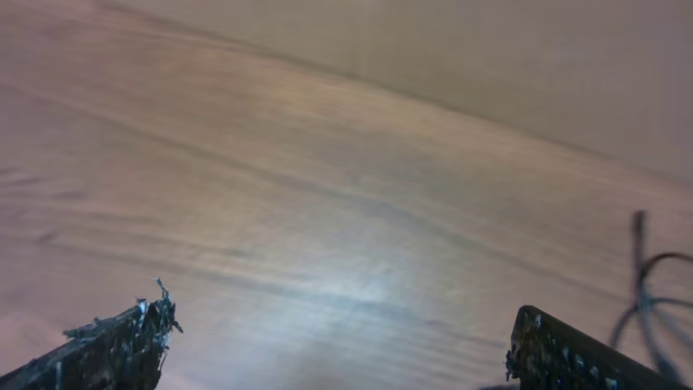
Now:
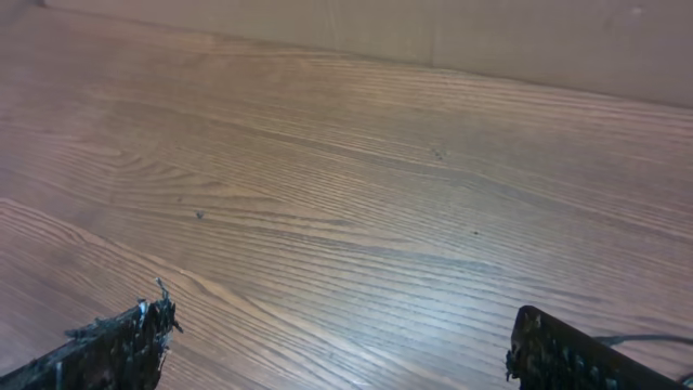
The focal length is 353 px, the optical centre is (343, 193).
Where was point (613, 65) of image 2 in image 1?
[528, 103]
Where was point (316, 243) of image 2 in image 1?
[205, 278]
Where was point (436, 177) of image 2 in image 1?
[350, 204]
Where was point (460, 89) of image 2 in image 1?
[382, 107]
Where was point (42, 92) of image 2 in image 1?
out of view
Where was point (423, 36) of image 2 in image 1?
[347, 44]
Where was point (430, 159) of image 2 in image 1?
[345, 183]
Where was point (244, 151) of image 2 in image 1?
[120, 155]
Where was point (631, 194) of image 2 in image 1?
[536, 234]
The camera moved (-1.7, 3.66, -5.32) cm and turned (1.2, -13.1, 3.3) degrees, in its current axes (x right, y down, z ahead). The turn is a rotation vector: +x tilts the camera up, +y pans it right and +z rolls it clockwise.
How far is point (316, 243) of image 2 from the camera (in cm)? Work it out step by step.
In image 1: (205, 278)
Lens distortion: small
With the camera's turn undone = (205, 278) rotated by (-1.2, 13.1, -3.3) degrees = (296, 286)
Shift in y = 286 - 243 = 43 px
Pixels from centre = 286 - 193 = 93 px
Depth = (focal length · move down - pixels from centre · move ahead) / shift = (353 · 3.66 - 93 · (-5.32)) / 43 = (1291.98 - (-494.76)) / 43 = 1786.74 / 43 = 41.6 cm
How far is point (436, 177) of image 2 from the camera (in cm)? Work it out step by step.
In image 1: (350, 204)
Lens distortion: small
With the camera's turn undone = (350, 204) rotated by (-1.2, 13.1, -3.3) degrees = (433, 209)
Shift in y = 209 - 177 = 32 px
Pixels from centre = 209 - 193 = 16 px
Depth = (focal length · move down - pixels from centre · move ahead) / shift = (353 · 3.66 - 16 · (-5.32)) / 32 = (1291.98 - (-85.12)) / 32 = 1377.1 / 32 = 43.0 cm
